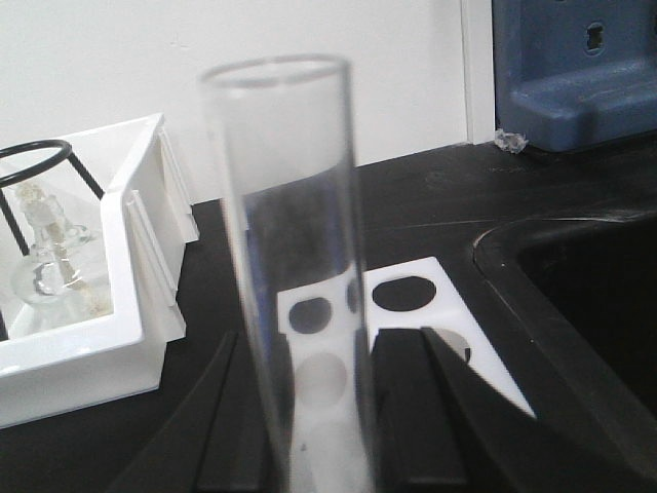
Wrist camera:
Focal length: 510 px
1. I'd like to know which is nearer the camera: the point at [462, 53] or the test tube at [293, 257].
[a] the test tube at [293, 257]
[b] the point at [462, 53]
a
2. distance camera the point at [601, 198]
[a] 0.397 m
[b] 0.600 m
a
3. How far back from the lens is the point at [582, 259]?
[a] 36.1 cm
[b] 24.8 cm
a
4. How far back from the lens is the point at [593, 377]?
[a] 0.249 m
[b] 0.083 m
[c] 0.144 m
a
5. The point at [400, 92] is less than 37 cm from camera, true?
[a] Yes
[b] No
b
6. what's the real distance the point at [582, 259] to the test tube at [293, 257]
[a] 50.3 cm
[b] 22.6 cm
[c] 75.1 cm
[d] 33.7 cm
d
